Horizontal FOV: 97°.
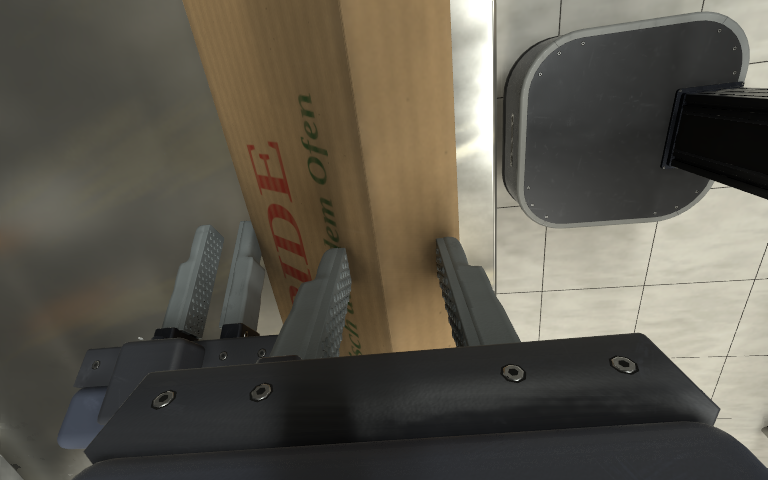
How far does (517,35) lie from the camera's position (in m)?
0.971

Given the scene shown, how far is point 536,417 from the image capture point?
5.8 cm

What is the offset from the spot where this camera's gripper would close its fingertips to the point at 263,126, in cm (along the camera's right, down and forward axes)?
(-6.4, -6.7, 0.8)

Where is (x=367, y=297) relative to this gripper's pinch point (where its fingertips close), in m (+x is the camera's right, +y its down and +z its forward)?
(-0.012, 0.018, 0.002)

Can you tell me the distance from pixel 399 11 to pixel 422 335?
0.141 meters

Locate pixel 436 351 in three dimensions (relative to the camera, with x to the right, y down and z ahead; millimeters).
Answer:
(11, 24, 74)

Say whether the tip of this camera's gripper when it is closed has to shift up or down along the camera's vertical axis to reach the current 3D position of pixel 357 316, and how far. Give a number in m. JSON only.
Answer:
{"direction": "down", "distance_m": 0.030}

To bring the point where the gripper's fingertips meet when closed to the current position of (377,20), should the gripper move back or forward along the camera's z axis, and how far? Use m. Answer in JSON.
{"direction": "back", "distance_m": 0.047}

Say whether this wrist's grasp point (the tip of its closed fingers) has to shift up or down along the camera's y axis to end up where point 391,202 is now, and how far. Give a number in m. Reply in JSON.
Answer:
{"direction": "up", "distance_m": 0.026}

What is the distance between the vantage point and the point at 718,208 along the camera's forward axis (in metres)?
1.118

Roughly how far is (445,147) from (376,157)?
3.3cm

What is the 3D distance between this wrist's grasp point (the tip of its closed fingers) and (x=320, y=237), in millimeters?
40

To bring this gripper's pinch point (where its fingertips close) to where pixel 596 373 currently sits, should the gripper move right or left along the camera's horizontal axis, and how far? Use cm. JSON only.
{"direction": "right", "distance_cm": 3.6}

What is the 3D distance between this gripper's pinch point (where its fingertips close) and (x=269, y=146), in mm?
86

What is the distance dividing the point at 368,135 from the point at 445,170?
40 mm

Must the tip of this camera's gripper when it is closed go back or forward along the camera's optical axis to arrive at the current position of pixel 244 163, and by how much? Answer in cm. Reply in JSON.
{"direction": "forward", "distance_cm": 4.0}

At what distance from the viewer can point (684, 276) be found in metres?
1.230

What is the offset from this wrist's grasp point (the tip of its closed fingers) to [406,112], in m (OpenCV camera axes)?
(0.005, -0.059, -0.032)

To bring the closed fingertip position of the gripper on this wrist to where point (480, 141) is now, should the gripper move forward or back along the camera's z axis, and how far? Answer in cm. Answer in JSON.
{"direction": "forward", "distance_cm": 8.3}

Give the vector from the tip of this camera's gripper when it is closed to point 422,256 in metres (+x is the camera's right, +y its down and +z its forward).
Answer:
(0.014, -0.002, -0.005)
